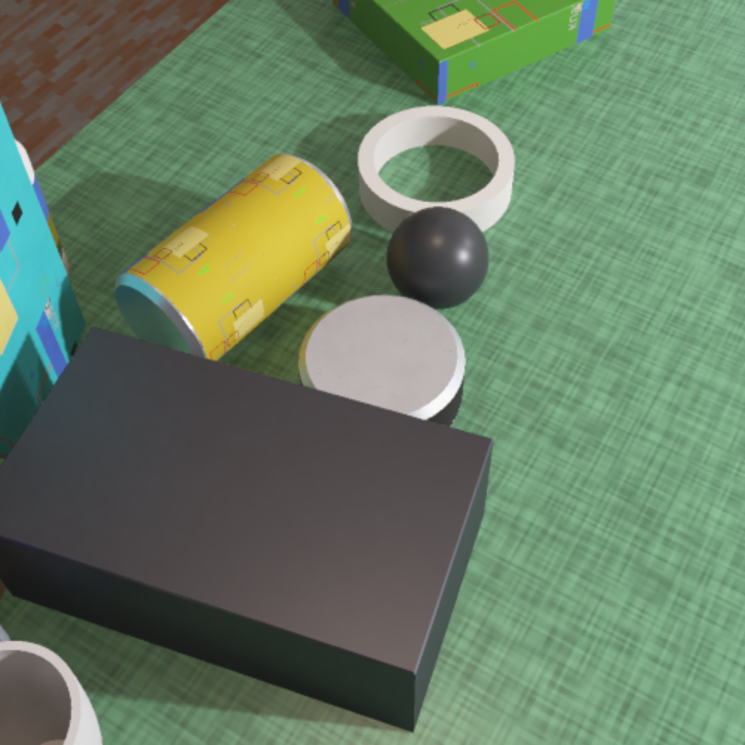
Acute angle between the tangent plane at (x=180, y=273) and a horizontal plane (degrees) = 12
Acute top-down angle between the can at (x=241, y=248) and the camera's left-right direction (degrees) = 50
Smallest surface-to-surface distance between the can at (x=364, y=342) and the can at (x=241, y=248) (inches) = 1.0
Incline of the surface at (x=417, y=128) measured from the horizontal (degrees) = 90
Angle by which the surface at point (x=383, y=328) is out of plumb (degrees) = 90
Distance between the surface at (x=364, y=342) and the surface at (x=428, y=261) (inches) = 2.2
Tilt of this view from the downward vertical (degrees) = 36
